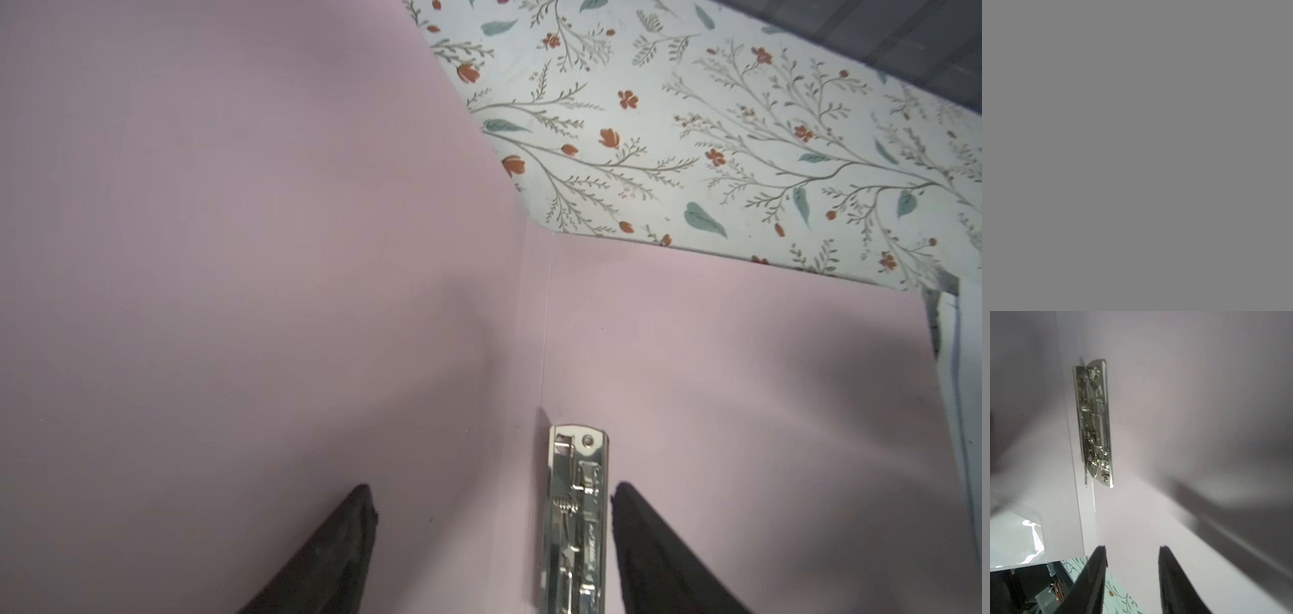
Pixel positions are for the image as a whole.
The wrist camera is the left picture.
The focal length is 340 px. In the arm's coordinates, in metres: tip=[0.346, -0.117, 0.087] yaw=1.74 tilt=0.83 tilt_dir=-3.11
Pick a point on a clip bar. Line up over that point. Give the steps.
Clip bar: at (577, 510)
Where the gripper would land: (464, 482)
Error right in the image ≈ 0.053 m
Error up in the image ≈ -0.012 m
Image right, in the arm's axes = (cos(yaw), sin(yaw)) = (cos(1.74), sin(1.74)) = (-0.168, 0.986)
Image up, in the arm's axes = (-sin(yaw), cos(yaw)) = (-0.986, -0.168)
Move = error right × image right + error up × image up = 0.053 × (-0.168, 0.986) + (-0.012) × (-0.986, -0.168) = (0.003, 0.054) m
Goal = tip + move = (0.346, -0.117) + (0.003, 0.054) = (0.349, -0.063) m
Length of the move = √(0.003² + 0.054²) = 0.054 m
Lined up before the move (within 0.02 m)? 0.054 ≥ 0.02, so no
